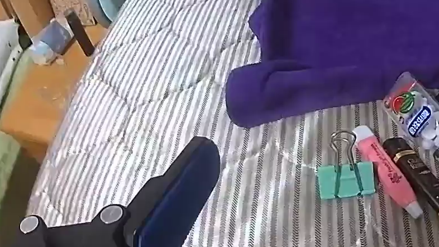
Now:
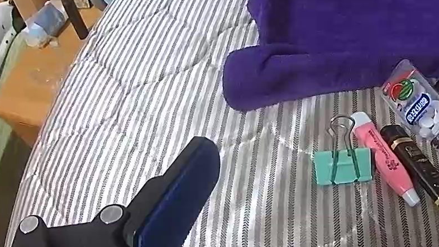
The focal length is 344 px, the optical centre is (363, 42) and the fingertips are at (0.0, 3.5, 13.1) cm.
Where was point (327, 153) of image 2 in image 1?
[330, 167]
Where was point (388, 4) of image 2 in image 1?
[389, 16]
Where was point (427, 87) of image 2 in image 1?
[429, 99]
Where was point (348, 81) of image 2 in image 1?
[350, 95]
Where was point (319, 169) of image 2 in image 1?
[322, 183]
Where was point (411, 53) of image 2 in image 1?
[413, 65]
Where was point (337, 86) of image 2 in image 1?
[339, 101]
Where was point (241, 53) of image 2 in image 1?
[243, 70]
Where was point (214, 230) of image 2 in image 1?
[221, 245]
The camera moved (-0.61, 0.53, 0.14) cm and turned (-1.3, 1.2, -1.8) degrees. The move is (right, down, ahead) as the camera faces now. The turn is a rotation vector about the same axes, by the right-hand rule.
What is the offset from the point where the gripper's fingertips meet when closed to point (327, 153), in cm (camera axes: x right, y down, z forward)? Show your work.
Match in image 1: (330, 167)
Lens distortion: small
Corrected for the turn = (330, 167) rotated by (1.3, -1.2, 1.8) degrees = (319, 157)
Parallax in x = 319 - 327 = -8 px, too small to triangulate
Estimated depth: about 24.2 cm
Right of the camera: about -2.6 cm
Down from the camera: about 8.2 cm
Offset = (right, down, depth) - fingertips = (-2.6, 8.2, 24.2) - (0.0, 3.5, 13.1) = (-2.6, 4.7, 11.1) cm
Between the fingers? no
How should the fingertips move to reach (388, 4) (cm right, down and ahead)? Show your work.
Match in image 1: (389, 16)
Lens distortion: small
Corrected for the turn = (389, 16) rotated by (1.3, -1.2, 1.8) degrees = (383, 9)
Parallax in x = 383 - 388 = -5 px, too small to triangulate
Estimated depth: about 38.7 cm
Right of the camera = (x - centre x) * depth / focal length = (388 - 363) * 38.7 / 344 = 2.8 cm
Down from the camera = (y - centre y) * depth / focal length = (4 - 42) * 38.7 / 344 = -4.3 cm
Offset = (right, down, depth) - fingertips = (2.8, -4.3, 38.7) - (0.0, 3.5, 13.1) = (2.8, -7.8, 25.6) cm
Between the fingers? no
